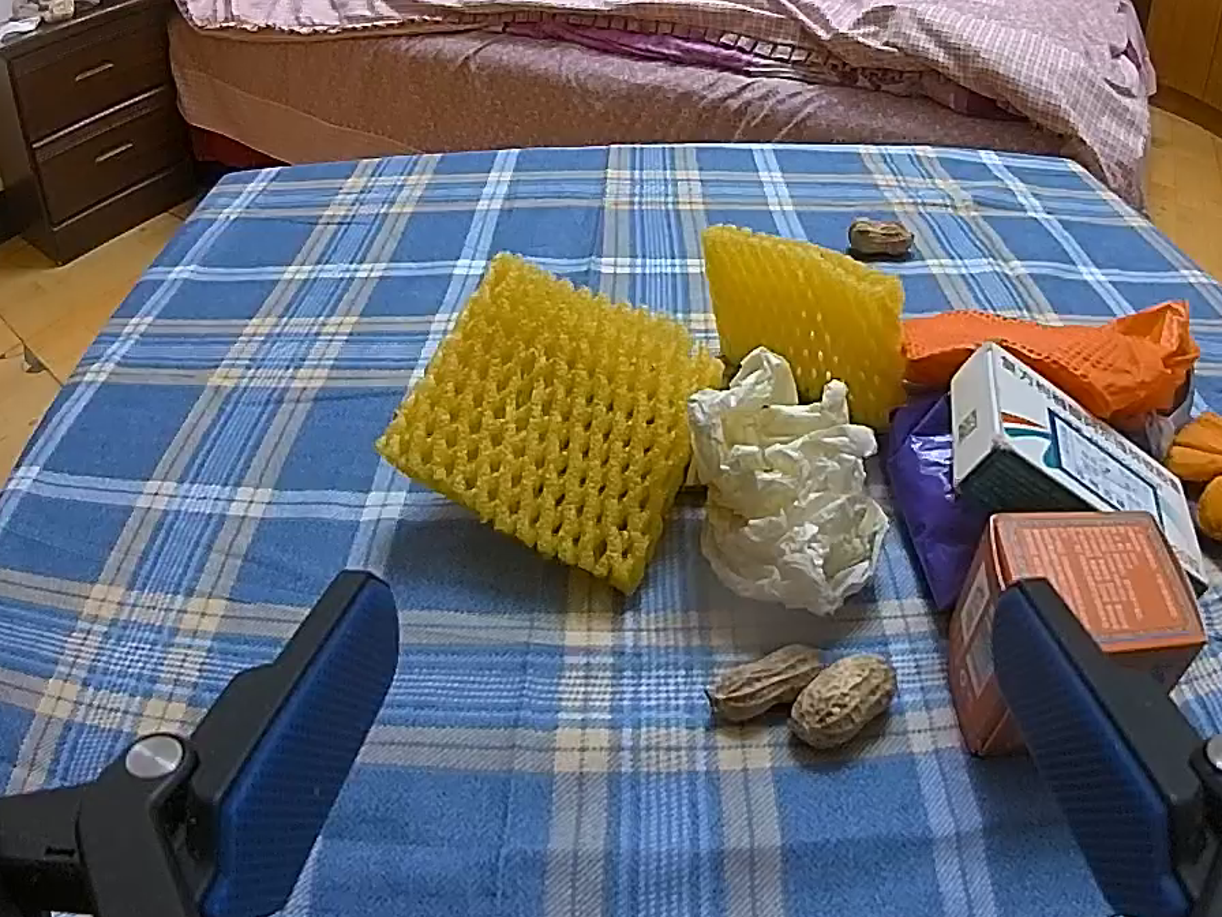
The trash is roughly 4.3 cm across.
Between the blue plaid table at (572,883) and the trash at (805,461), the distance is 12.1 cm.
Between the blue plaid table and the bed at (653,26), the lens is nearest to the blue plaid table.
